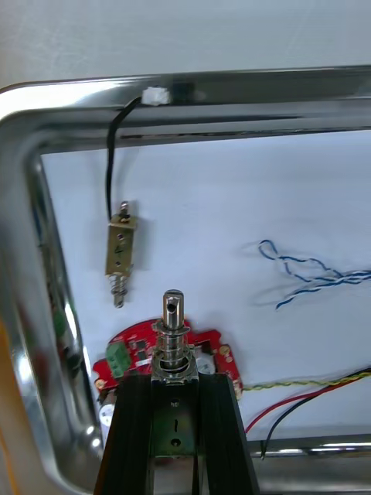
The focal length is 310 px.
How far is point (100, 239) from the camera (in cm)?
16.9
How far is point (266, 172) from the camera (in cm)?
15.7
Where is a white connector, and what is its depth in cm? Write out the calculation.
Location: (157, 96)
Opposite edges: (142, 95), (170, 97)
Size in pixels = sqrt((170 - 142)^2 + (97 - 95)^2) = 28 px
Actual size ≈ 1.1 cm
Distance from the camera = focal length * actual size / size in pixels = 310 * 1.1 / 28 = 12.2 cm
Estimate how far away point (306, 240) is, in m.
0.169
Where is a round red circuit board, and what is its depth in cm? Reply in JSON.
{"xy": [127, 356], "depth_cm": 18.7}
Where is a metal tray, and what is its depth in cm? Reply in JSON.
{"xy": [232, 83], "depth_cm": 11.7}
